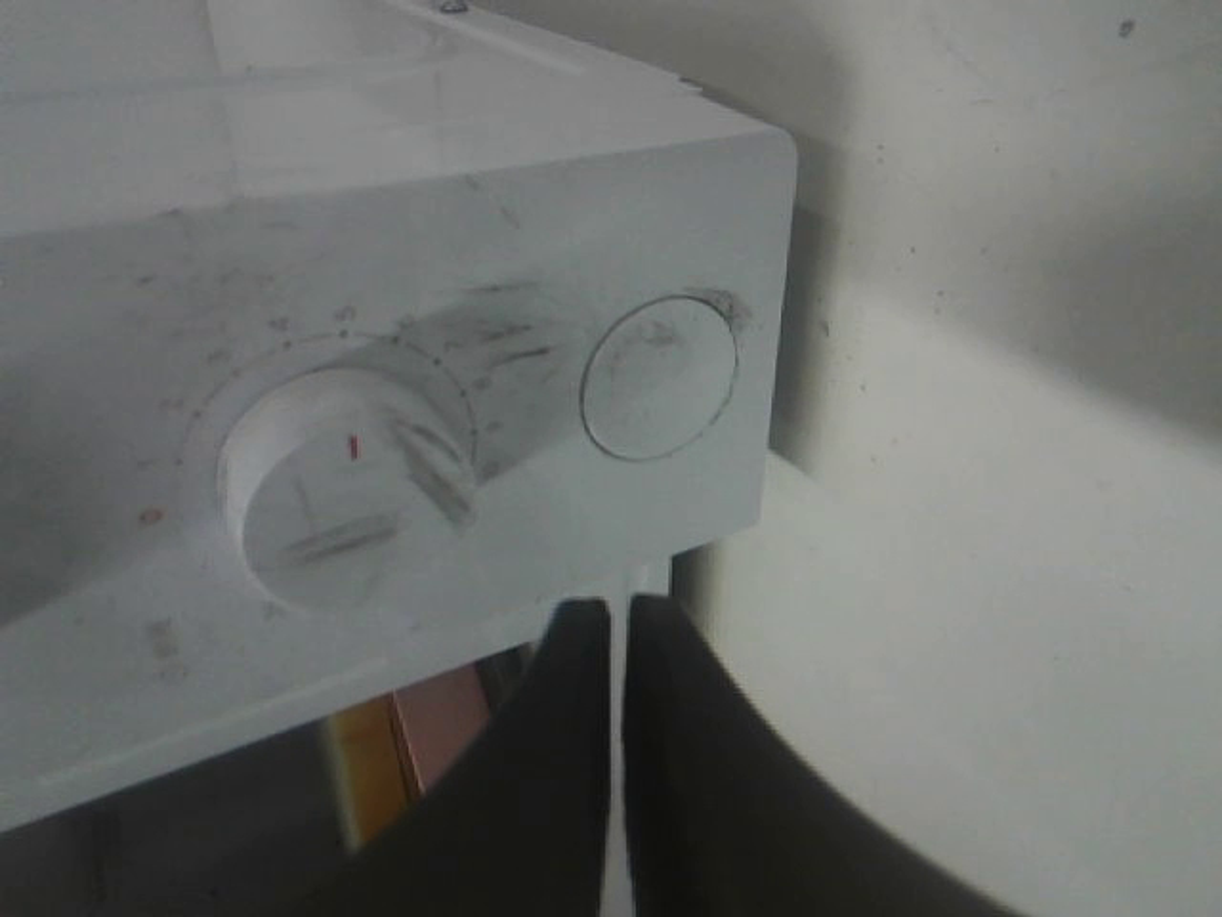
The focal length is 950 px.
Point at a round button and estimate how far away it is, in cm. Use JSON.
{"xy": [657, 371], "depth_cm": 18.1}
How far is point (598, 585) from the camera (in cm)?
20.2
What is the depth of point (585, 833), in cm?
7.1
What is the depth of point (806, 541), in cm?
23.4
